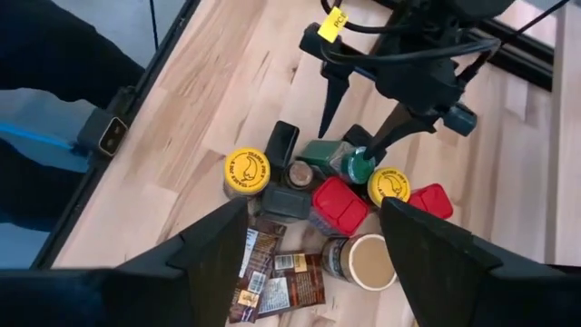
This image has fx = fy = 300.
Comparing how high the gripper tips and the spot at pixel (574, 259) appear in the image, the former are higher.
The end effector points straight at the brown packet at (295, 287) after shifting 0cm to the left and 23cm down.
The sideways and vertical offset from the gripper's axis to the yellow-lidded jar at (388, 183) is 10cm to the right and 9cm down.
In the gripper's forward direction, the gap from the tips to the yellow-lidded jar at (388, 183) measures 21cm.
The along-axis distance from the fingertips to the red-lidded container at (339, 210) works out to 21cm.
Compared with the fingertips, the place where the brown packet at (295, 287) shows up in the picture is lower.
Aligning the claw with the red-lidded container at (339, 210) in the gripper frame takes 5cm to the right and 12cm down.
